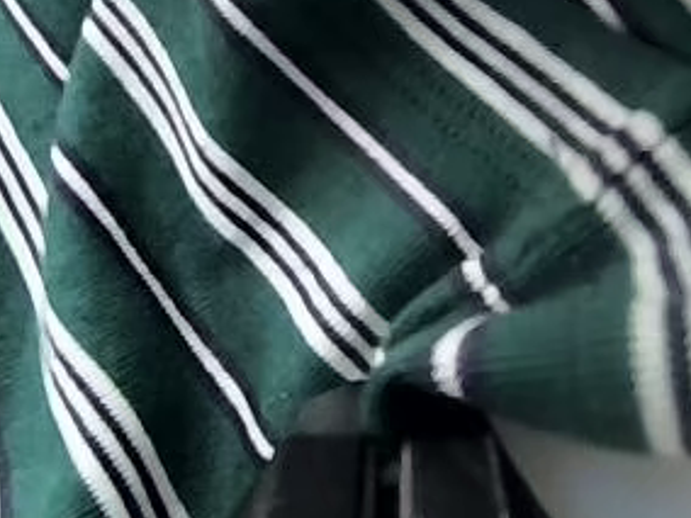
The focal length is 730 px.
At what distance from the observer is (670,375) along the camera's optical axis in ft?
0.219

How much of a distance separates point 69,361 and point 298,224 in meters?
0.035

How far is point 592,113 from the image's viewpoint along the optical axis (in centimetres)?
7.5

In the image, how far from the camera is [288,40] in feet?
0.287

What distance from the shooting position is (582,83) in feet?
0.250

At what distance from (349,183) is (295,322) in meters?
0.018

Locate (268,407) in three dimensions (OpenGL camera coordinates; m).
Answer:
(-0.010, -0.019, -0.091)

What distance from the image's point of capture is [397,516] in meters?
0.069

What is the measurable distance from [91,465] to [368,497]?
0.043 m

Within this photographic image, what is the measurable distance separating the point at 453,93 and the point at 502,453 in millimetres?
39

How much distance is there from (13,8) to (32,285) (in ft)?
0.141

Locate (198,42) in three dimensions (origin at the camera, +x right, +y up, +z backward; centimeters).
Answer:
(-1.7, 2.6, -9.1)

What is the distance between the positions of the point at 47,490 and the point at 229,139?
0.051 m

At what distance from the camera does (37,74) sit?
11.0cm

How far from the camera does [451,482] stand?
67 mm

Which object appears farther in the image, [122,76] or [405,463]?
[122,76]

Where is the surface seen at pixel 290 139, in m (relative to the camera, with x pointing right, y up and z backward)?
(-0.006, 0.014, -0.090)

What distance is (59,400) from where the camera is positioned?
0.095m

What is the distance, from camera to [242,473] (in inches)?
3.60

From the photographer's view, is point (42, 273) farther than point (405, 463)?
Yes
